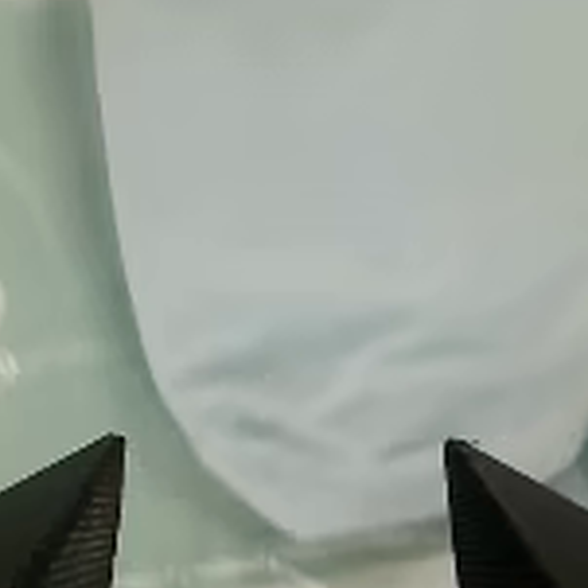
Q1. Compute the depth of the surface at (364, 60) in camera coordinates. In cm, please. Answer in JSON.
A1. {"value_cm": 25.0}

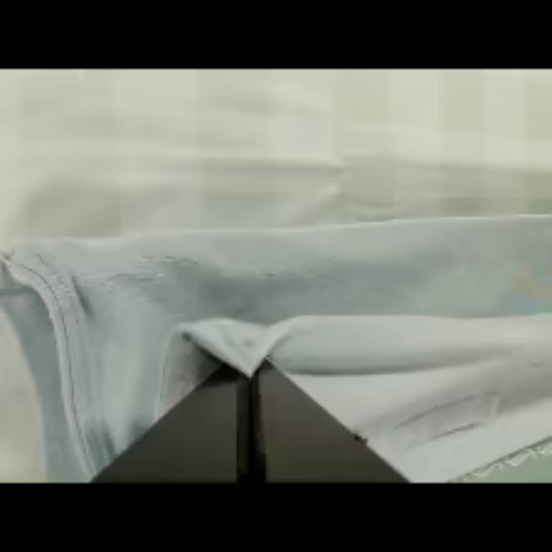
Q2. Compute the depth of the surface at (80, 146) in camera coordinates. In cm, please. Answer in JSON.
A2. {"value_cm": 24.4}

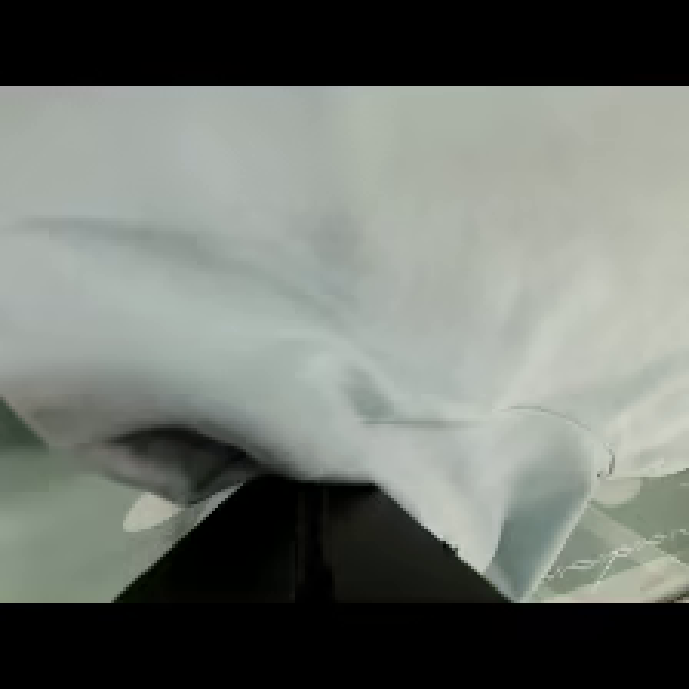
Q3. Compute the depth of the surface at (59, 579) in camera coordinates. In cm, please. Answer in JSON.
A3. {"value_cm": 16.3}

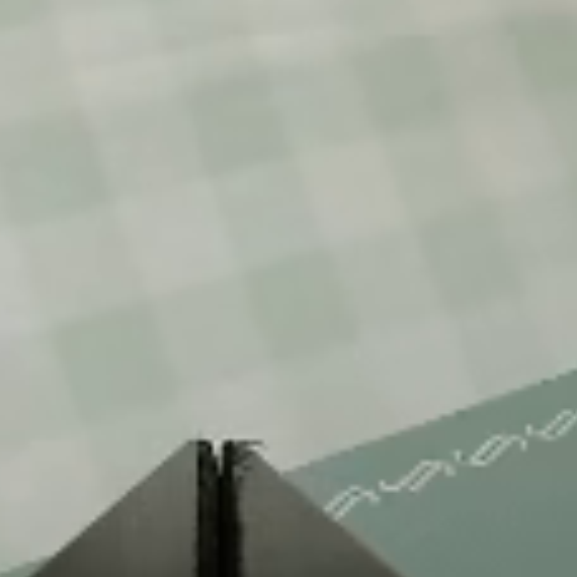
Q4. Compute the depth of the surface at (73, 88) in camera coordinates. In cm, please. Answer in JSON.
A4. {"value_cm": 46.1}

